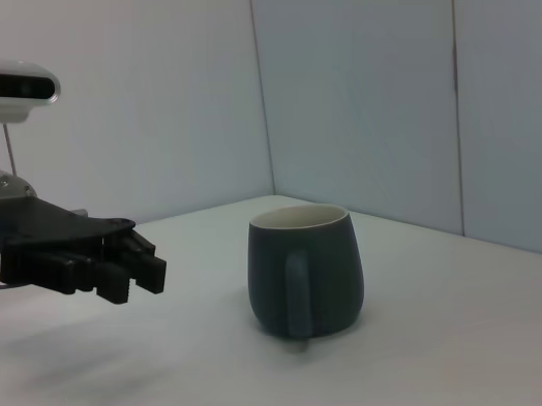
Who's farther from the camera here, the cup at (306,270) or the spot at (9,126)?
the spot at (9,126)

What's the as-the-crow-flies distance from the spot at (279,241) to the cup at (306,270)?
31 mm

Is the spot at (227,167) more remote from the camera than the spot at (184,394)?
yes

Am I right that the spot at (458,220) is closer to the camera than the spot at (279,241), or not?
no

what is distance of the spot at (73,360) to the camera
489 mm

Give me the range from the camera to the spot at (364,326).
490 mm

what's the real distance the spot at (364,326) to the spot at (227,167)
531 mm

